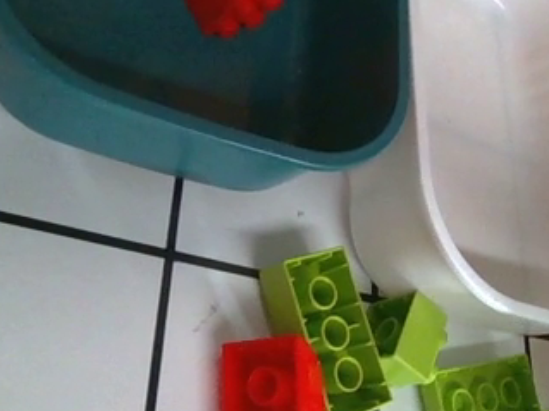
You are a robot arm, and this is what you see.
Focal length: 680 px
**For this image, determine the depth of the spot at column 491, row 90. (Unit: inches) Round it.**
16

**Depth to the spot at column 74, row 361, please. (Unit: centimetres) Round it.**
23

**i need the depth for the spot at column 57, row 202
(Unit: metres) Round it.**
0.25

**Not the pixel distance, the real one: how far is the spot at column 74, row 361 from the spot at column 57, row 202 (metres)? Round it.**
0.06

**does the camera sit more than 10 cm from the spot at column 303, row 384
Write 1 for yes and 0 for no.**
1

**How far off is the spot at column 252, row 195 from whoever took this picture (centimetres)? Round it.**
29

